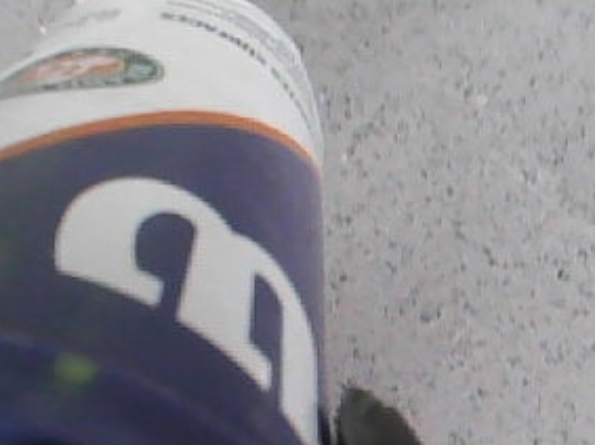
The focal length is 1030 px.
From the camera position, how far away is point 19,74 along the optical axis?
15.4 cm

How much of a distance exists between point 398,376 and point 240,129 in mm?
179

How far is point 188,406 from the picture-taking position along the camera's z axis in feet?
0.295

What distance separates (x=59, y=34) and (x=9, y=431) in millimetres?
115

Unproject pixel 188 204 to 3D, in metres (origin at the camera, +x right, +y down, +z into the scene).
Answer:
(-0.013, -0.002, 0.119)

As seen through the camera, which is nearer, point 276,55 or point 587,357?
point 276,55

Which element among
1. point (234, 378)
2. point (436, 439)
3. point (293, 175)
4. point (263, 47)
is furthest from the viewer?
point (436, 439)

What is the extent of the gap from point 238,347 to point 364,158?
230 mm

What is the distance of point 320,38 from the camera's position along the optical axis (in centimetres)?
33.7

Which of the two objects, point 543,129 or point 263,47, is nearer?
point 263,47

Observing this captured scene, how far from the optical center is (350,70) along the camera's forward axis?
0.335 m

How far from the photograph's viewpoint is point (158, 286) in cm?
10.2

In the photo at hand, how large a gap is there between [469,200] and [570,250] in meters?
0.036

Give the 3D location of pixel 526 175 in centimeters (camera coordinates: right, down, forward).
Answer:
(7.4, -1.5, 33.2)

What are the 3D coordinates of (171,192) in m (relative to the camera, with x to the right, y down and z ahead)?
(-0.015, -0.004, 0.120)

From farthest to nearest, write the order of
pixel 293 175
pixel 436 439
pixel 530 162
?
pixel 530 162
pixel 436 439
pixel 293 175

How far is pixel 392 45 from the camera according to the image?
1.112 ft

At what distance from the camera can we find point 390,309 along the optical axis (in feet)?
1.042

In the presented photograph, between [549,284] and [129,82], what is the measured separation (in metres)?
0.208

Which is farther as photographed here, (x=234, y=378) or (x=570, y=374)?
(x=570, y=374)

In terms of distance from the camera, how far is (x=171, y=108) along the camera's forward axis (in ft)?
0.465

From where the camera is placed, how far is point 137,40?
17.1cm
